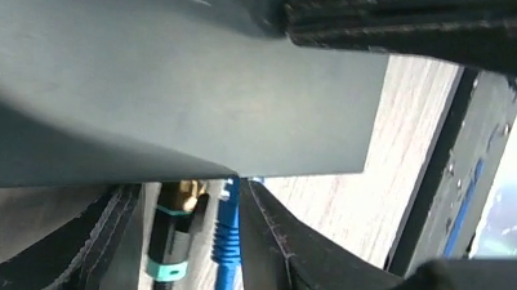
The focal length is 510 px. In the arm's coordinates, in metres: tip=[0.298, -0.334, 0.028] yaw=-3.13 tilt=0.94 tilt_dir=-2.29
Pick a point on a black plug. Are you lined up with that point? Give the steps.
Black plug: pixel (174, 232)
Going straight down, the gripper lands at: (188, 187)
Gap right in the picture: about -0.006 m
Gap up in the picture: about -0.013 m
Picture right, in the arm's axes = (cos(yaw), sin(yaw)) = (cos(-3.13), sin(-3.13)) = (-1.000, -0.012)
Picture up, in the arm's axes = (-sin(yaw), cos(yaw)) = (0.012, -1.000)
Move = gap right * picture right + gap up * picture up = -0.006 * (-1.000, -0.012) + (-0.013) * (0.012, -1.000) = (0.006, 0.013) m
Goal = tip + move = (0.298, -0.334) + (0.006, 0.013) = (0.304, -0.321) m
Length of the move = sqrt(0.006^2 + 0.013^2) = 0.014 m
Lined up (within 0.02 m)? 0.014 < 0.02, so yes
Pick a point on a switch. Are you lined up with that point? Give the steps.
Switch: pixel (134, 7)
Going straight down, the gripper lands at: (188, 187)
Gap right in the picture: about -0.026 m
Gap up in the picture: about 0.052 m
Picture right, in the arm's axes = (cos(yaw), sin(yaw)) = (cos(-3.13), sin(-3.13)) = (-1.000, -0.012)
Picture up, in the arm's axes = (-sin(yaw), cos(yaw)) = (0.012, -1.000)
Move = gap right * picture right + gap up * picture up = -0.026 * (-1.000, -0.012) + 0.052 * (0.012, -1.000) = (0.027, -0.052) m
Goal = tip + move = (0.298, -0.334) + (0.027, -0.052) = (0.325, -0.386) m
Length of the move = sqrt(0.027^2 + (-0.052)^2) = 0.059 m
Lined up (within 0.02 m)? 0.059 >= 0.02, so no
